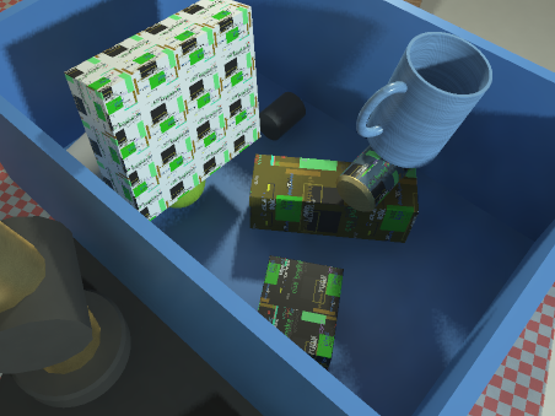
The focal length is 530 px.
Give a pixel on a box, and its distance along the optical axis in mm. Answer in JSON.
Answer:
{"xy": [303, 304], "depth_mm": 536}

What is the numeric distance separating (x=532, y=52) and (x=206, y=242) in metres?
1.94

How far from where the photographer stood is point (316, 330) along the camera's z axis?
522mm

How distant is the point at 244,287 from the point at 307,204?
4.94 inches

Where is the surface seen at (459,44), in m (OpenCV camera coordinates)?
(0.178, -0.160, 0.528)

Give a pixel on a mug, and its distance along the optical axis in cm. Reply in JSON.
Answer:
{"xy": [423, 106], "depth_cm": 50.0}

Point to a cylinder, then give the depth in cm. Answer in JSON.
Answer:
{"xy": [281, 115], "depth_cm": 73.7}

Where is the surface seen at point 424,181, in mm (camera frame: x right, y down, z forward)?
(200, -37, 734)

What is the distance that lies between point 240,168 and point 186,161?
16.7cm

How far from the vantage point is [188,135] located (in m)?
0.56

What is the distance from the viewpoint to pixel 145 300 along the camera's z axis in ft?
1.97

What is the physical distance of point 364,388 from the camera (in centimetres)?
57.5

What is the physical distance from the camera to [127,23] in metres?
0.71

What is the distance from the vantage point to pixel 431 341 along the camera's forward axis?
1.991ft

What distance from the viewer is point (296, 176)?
2.106 ft

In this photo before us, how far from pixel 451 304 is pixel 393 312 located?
0.07 m

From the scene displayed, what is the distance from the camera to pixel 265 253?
2.175ft
